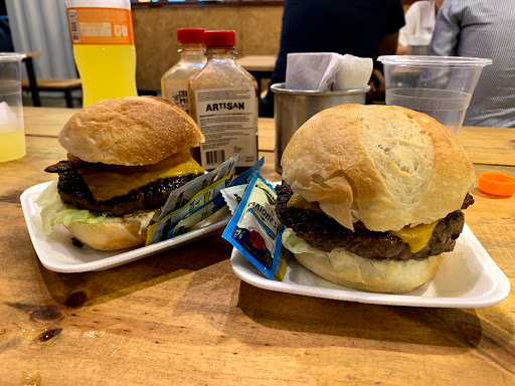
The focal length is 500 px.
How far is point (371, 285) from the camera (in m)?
0.305
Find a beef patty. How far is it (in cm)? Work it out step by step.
Pixel: (364, 237)
Edge pixels: (280, 219), (455, 243)
Apparent span = √((455 - 280)² + (243 - 219)²) = 177 px
Real span ≈ 10.9 cm
Distance = focal length × real span / apparent span = 500 × 10.9 / 177 = 30.8 cm
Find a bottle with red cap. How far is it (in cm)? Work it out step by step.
Pixel: (224, 105)
Edge pixels: (217, 31), (236, 171)
Apparent span = √((236 - 217)² + (171 - 31)²) = 141 px
Real span ≈ 12.8 cm
Distance = focal length × real span / apparent span = 500 × 12.8 / 141 = 45.4 cm
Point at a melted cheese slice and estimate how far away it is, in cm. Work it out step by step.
Pixel: (135, 175)
Edge pixels: (87, 184), (199, 165)
Apparent span = √((199 - 87)² + (184 - 165)²) = 114 px
Real span ≈ 8.4 cm
Distance = focal length × real span / apparent span = 500 × 8.4 / 114 = 36.8 cm
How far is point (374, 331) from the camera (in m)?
0.289
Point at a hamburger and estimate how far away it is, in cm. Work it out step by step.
Pixel: (372, 197)
Edge pixels: (278, 199), (469, 195)
Apparent span = √((469 - 278)² + (199 - 195)²) = 191 px
Real span ≈ 11.7 cm
Distance = focal length × real span / apparent span = 500 × 11.7 / 191 = 30.6 cm
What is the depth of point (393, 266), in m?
0.301
